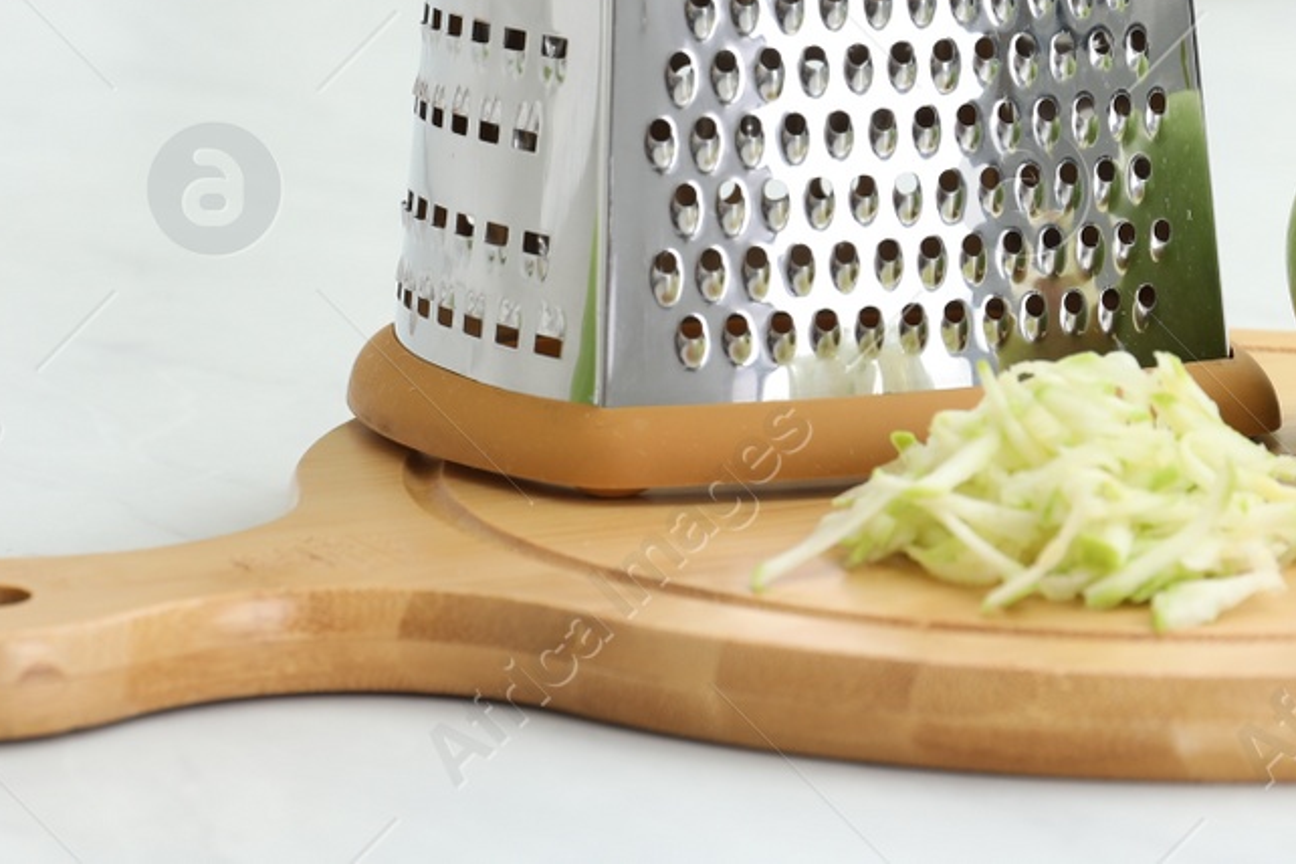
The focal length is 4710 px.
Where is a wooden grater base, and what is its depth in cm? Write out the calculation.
Position in the image: (689, 433)
Edge pixels: (366, 426), (1276, 420)
Size in pixels = sqrt((1276 - 366)**2 + (426 - 420)**2) = 910 px
Actual size ~ 14.4 cm
Depth = focal length * actual size / size in pixels = 4710 * 14.4 / 910 = 74.5 cm
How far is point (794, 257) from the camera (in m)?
0.75
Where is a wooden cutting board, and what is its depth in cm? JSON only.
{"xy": [925, 642], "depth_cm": 68.7}
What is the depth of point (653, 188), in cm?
74.2
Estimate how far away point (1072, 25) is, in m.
0.78
